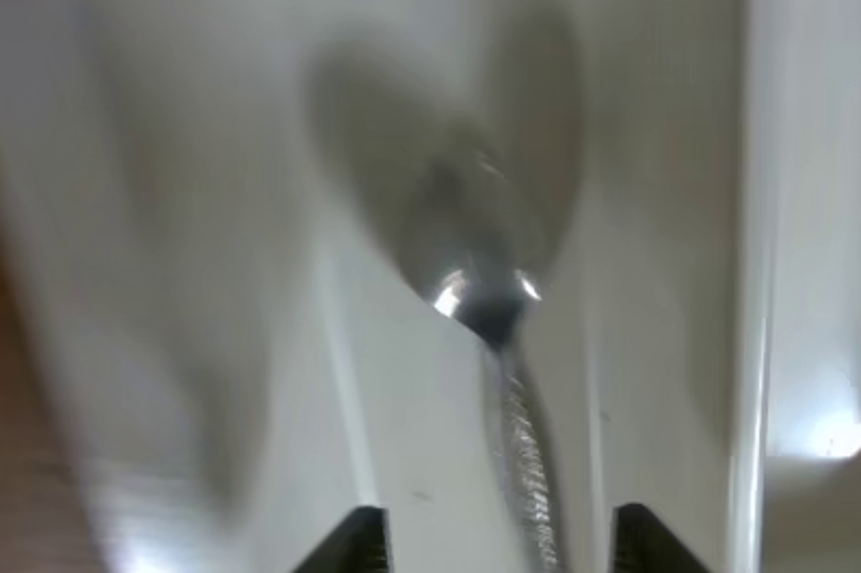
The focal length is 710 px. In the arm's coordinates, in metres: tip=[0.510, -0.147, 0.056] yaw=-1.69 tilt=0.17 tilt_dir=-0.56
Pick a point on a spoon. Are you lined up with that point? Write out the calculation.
Spoon: at (500, 368)
Where the gripper would land: (483, 374)
Offset right in the image ≈ 0.004 m
Offset up in the image ≈ 0.001 m
Image right, in the arm's axes = (cos(yaw), sin(yaw)) = (cos(-1.69), sin(-1.69)) = (-0.119, -0.993)
Image up, in the arm's axes = (-sin(yaw), cos(yaw)) = (0.993, -0.119)
Move = offset right × image right + offset up × image up = 0.004 × (-0.119, -0.993) + 0.001 × (0.993, -0.119) = (0.001, -0.004) m
Goal = tip + move = (0.510, -0.147) + (0.001, -0.004) = (0.511, -0.151) m
Distance to move = √(0.001² + (-0.004)²) = 0.004 m
Lined up (within 0.02 m)? 0.004 < 0.02, so yes
